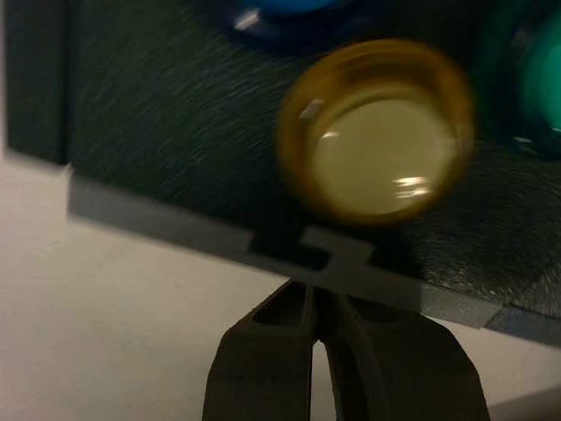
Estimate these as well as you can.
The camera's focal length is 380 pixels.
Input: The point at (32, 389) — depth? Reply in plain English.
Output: 27cm, roughly.
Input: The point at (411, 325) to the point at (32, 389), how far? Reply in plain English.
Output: That's roughly 29cm.
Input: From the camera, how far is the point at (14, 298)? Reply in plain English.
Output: 22cm or so.
